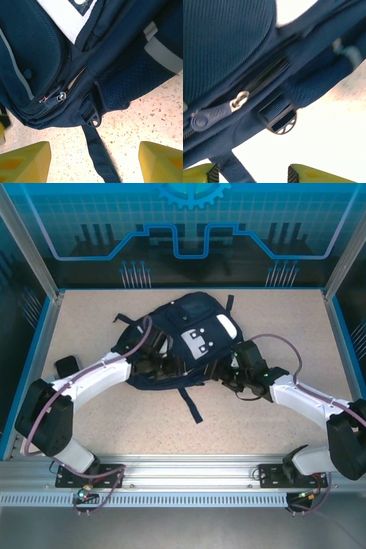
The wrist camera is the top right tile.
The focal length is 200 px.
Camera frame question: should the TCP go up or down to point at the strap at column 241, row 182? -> down
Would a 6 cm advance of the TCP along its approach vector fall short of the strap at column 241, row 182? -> yep
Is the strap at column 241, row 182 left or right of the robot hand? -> left
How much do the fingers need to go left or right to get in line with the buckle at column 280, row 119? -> 2.4 cm right
